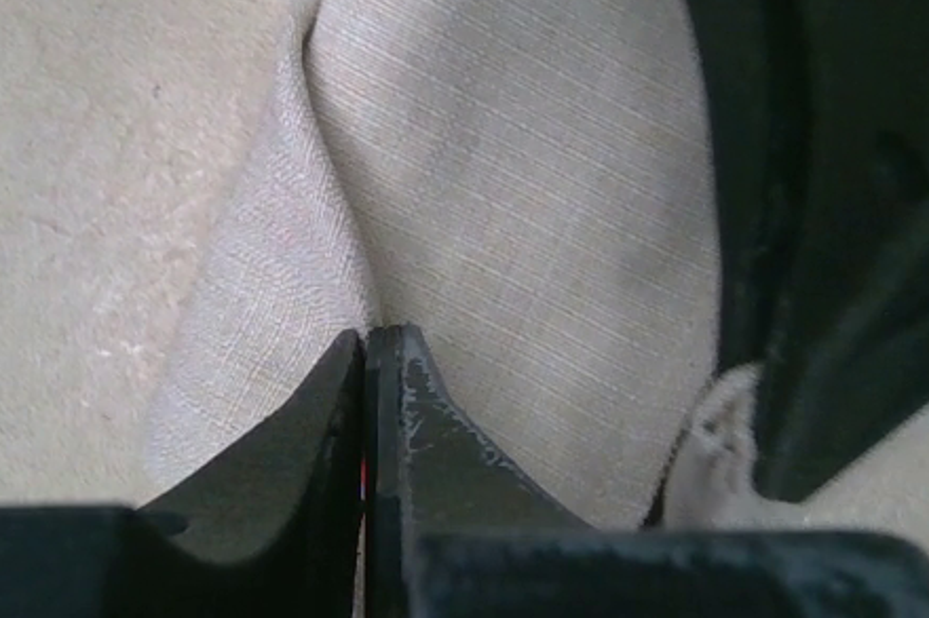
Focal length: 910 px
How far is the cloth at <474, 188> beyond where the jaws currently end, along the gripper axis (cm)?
approx. 2.9 centimeters

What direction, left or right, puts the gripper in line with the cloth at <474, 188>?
right

